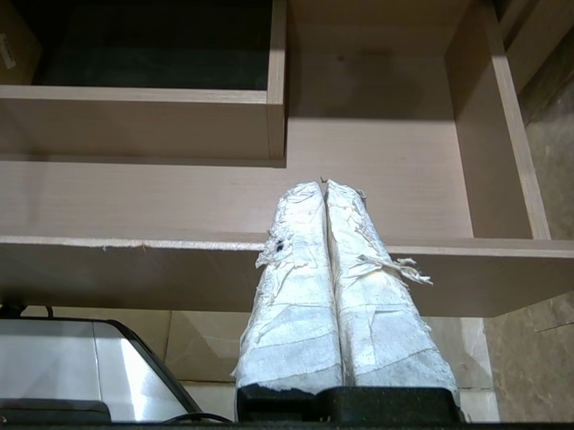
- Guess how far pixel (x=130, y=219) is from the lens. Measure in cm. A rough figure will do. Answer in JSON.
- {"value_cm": 47}
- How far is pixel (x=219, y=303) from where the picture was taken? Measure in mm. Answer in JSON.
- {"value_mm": 438}
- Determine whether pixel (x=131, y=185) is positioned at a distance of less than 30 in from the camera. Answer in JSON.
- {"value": true}
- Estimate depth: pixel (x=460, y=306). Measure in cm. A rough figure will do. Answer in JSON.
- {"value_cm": 41}
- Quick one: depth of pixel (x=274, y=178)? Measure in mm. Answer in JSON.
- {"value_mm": 497}
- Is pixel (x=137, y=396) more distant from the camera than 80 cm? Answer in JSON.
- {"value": false}
